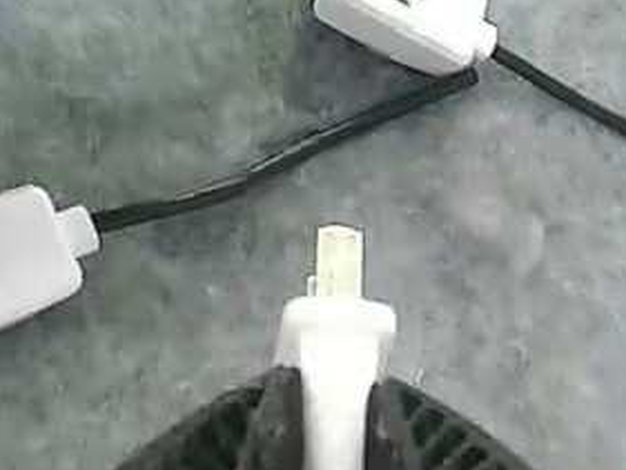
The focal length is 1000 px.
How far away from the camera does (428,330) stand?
0.296m

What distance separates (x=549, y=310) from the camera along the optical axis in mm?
311

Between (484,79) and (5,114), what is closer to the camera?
(5,114)

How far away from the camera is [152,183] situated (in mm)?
281

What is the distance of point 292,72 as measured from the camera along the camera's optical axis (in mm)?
301

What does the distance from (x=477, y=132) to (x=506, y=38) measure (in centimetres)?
3.6

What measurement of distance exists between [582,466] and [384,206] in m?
0.101

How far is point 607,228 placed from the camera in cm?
32.5

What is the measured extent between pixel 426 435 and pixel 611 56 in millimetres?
251

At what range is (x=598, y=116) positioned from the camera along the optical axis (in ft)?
1.078

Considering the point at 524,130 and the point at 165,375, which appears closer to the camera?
the point at 165,375

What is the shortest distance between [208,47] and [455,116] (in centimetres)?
7.9

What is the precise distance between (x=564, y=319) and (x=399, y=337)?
5.8 centimetres

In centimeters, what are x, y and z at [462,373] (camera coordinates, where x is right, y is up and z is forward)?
(4.4, -4.1, 29.6)

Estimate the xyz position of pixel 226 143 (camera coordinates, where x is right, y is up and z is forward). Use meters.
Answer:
(-0.024, 0.026, 0.289)

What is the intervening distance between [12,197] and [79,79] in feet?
0.151

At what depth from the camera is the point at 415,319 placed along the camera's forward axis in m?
0.295

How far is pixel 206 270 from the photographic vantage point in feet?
0.918

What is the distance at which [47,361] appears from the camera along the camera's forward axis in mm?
263

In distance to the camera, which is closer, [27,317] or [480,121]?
[27,317]

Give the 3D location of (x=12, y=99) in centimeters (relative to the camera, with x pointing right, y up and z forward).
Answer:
(-7.9, 3.6, 27.5)
